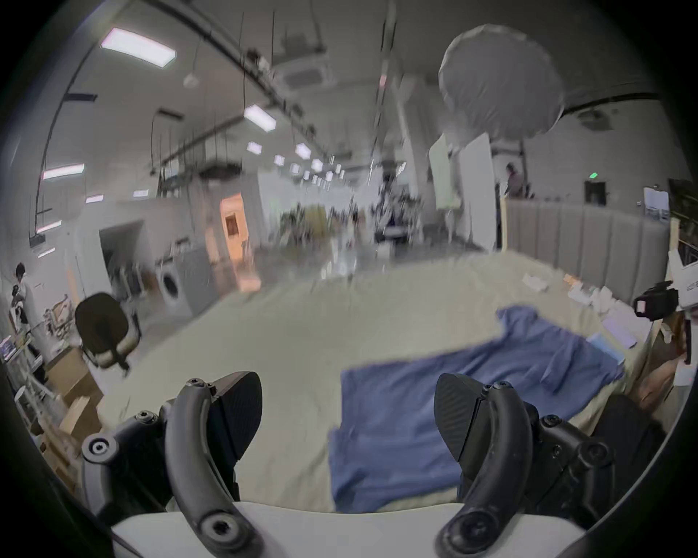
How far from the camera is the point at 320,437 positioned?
307 mm

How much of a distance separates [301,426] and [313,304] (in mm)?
596

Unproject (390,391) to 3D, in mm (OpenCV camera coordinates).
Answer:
(85, 234, 387)

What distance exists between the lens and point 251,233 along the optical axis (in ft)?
22.143

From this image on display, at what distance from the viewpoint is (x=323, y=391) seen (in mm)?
423

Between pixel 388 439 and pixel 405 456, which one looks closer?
pixel 405 456

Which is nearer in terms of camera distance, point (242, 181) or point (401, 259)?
point (401, 259)

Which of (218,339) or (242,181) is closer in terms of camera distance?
(218,339)

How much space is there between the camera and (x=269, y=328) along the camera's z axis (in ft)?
2.462

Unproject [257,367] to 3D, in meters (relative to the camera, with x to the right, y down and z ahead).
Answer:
(-0.267, 0.253, 0.529)

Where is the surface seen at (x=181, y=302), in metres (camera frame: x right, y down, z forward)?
(-2.088, 0.286, 2.030)

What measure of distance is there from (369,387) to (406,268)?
859 mm

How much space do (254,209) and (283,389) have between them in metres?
7.446

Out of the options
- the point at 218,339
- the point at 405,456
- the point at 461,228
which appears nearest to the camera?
the point at 405,456

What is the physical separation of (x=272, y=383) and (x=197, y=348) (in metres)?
0.456

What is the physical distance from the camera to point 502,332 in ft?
1.552

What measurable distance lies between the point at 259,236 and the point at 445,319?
731.2 centimetres

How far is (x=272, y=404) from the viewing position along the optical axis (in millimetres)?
393

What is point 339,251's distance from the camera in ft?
15.993

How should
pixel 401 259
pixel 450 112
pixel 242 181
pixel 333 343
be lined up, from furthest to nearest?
pixel 242 181
pixel 450 112
pixel 401 259
pixel 333 343

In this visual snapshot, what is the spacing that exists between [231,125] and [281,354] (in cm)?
568.9

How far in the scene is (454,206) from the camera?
3458 millimetres

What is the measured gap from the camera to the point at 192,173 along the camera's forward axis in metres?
5.203
